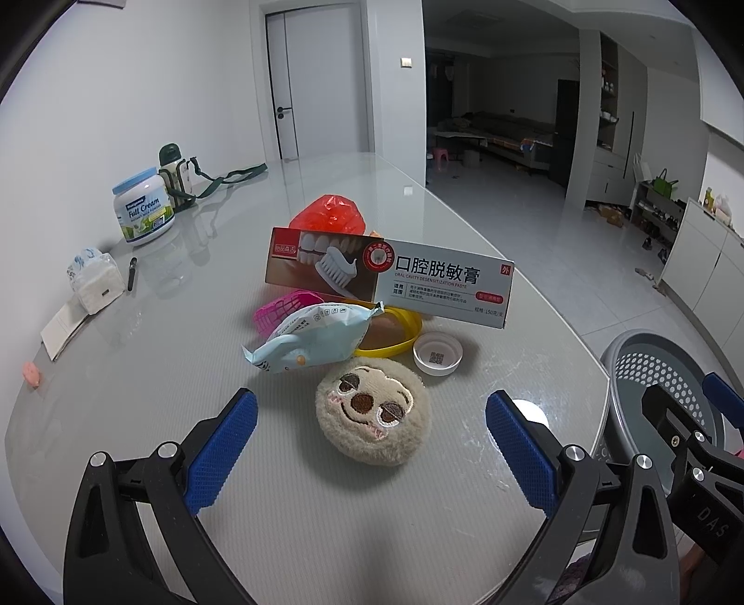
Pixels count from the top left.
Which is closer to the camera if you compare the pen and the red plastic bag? the red plastic bag
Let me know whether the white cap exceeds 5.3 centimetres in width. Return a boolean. false
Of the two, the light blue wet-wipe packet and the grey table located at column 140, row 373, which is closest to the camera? the light blue wet-wipe packet
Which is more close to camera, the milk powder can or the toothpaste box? the toothpaste box
